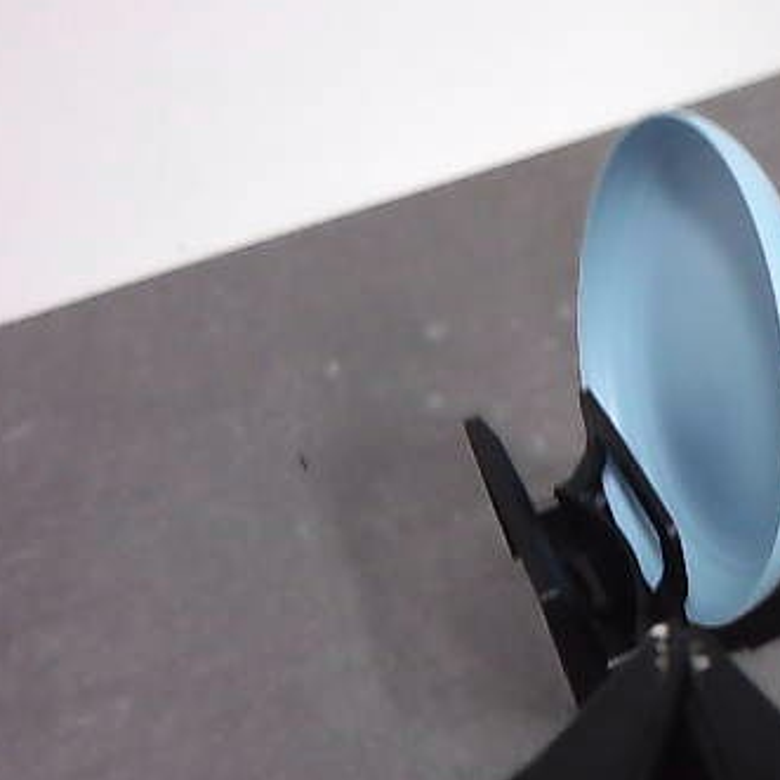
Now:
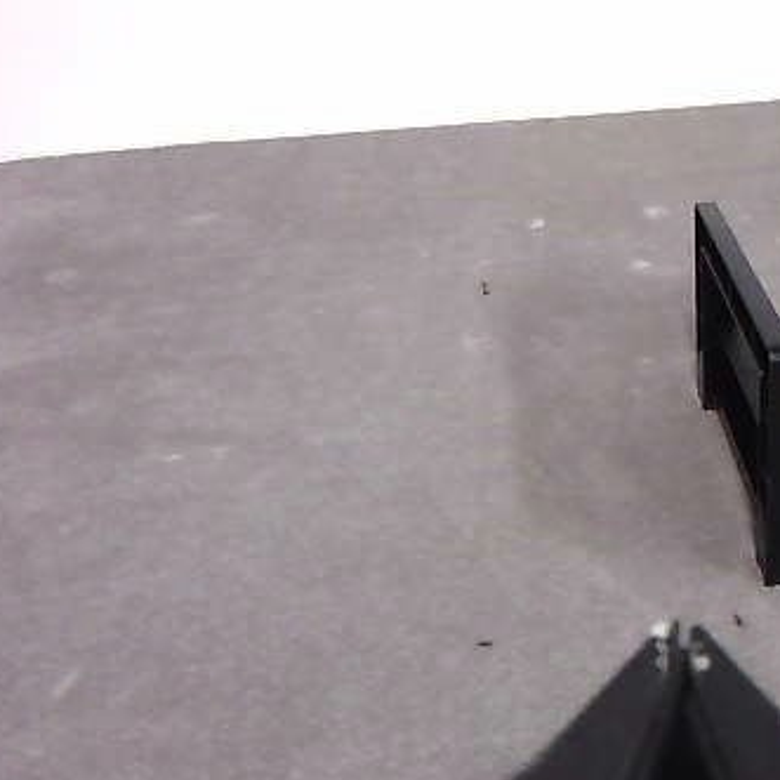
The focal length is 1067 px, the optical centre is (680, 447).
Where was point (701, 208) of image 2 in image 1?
[468, 418]
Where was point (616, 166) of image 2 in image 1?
[390, 278]
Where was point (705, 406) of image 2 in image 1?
[514, 557]
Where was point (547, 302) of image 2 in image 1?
[362, 466]
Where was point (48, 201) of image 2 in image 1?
out of view
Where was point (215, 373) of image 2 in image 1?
[92, 619]
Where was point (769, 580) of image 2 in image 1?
hidden
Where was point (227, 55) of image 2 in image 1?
out of view
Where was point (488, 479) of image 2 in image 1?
[353, 677]
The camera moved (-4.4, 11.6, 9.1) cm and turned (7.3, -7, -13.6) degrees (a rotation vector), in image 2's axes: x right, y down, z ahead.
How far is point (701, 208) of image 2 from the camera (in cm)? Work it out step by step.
Same point in image 1: (468, 418)
Lens distortion: small
With the camera's turn undone = (468, 418) rotated by (-7.3, 7, 13.6) degrees = (596, 519)
Disparity in y = 519 − 208 = 311 px
Pixels from centre = 519 − 447 = 72 px
Depth = (focal length × move down − pixels from centre × move ahead) / disparity = (1067 × 11.6 − 72 × 9.1) / 311 = (12377.2 − 655.2) / 311 = 11722 / 311 = 37.7 cm
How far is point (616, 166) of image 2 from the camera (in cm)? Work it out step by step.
Same point in image 1: (390, 278)
Lens distortion: small
With the camera's turn undone = (390, 278) rotated by (-7.3, 7, 13.6) degrees = (558, 371)
Disparity in y = 371 − 166 = 205 px
Pixels from centre = 371 − 447 = -76 px
Depth = (focal length × move down − pixels from centre × move ahead) / disparity = (1067 × 11.6 − (-76) × 9.1) / 205 = (12377.2 − (-691.6)) / 205 = 13068.8 / 205 = 63.8 cm
